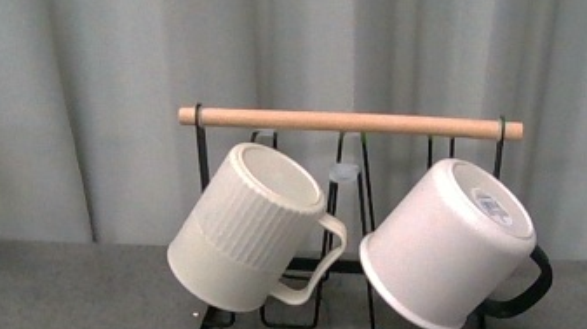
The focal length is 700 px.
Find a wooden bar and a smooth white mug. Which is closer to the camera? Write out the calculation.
Wooden bar: pixel (249, 119), depth ≈ 51.4 cm
Smooth white mug: pixel (262, 206), depth ≈ 44.9 cm
Compare the depths: 44.9 < 51.4
Closer to the camera: smooth white mug
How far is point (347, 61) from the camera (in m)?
0.59
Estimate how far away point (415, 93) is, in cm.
64.6
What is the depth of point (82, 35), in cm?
60.3
